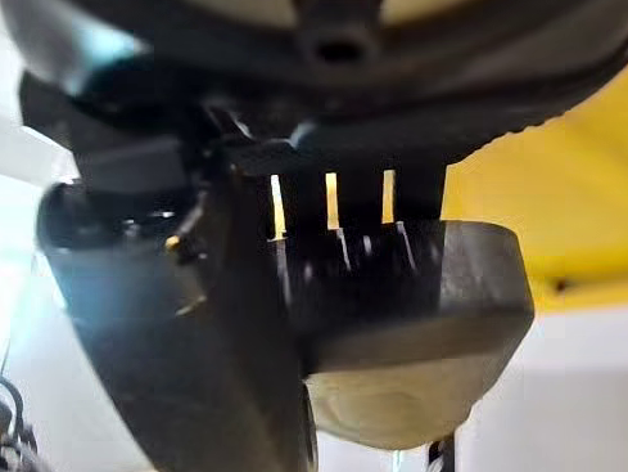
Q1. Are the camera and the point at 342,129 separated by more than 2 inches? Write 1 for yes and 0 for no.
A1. 1

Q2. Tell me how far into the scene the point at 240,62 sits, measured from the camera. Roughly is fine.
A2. ~2 inches.

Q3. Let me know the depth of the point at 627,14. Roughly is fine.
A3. ~2 inches.

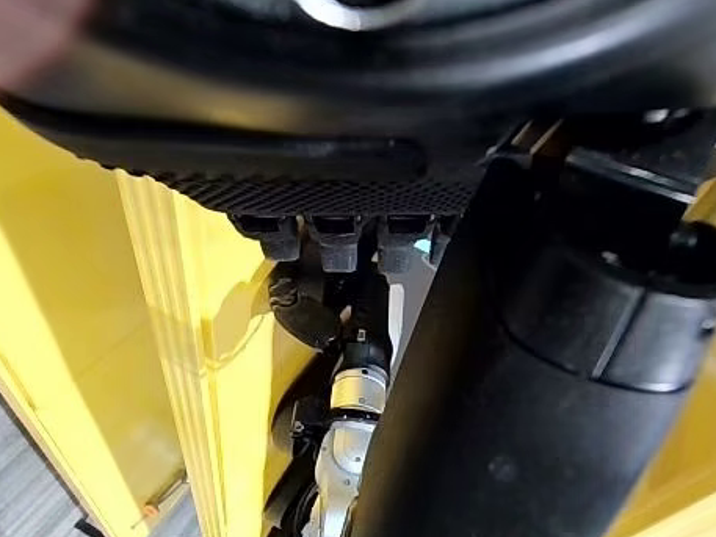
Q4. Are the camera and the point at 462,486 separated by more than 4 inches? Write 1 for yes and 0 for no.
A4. 0

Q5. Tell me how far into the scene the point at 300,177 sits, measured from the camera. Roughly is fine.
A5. ~3 inches.

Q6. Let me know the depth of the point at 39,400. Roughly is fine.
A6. ~33 inches.

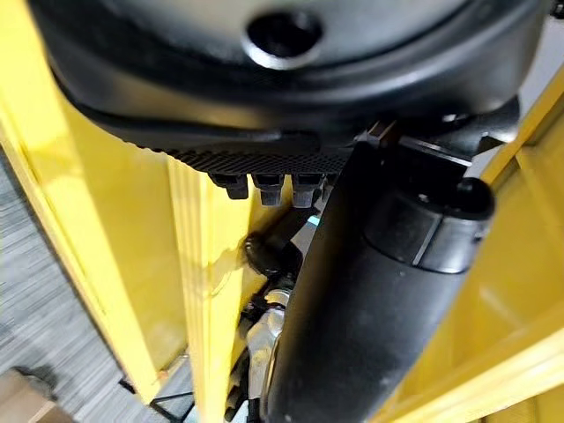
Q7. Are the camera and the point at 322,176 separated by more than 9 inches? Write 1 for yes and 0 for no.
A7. 0

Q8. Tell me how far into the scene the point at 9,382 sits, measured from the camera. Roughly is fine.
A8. ~30 inches.

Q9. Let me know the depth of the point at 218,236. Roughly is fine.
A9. ~16 inches.

